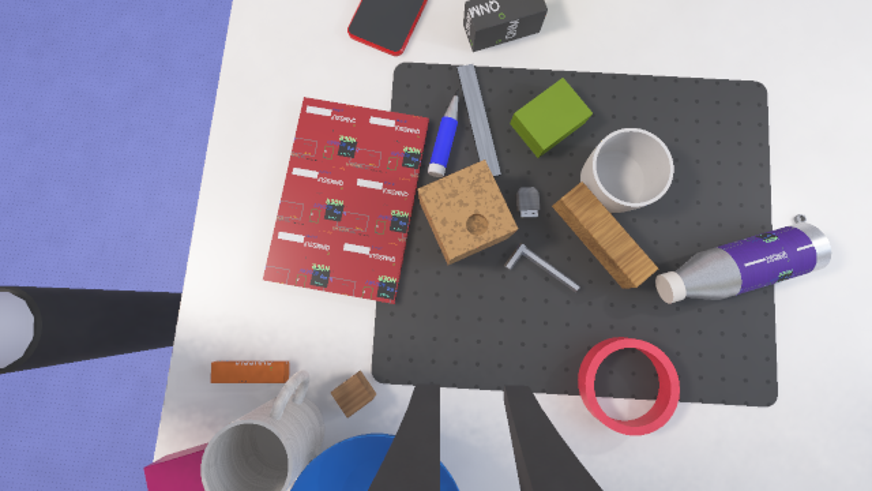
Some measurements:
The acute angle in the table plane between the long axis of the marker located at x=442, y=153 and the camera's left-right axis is 76 deg.
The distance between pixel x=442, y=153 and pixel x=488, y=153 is 52 mm.
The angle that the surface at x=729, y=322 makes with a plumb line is 90 deg.
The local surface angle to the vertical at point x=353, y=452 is 40 deg.
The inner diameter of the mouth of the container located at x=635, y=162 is 73 mm.
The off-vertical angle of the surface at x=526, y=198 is 88 deg.
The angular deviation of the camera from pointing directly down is 7 deg.
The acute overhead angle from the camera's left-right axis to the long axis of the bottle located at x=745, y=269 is 16 deg.
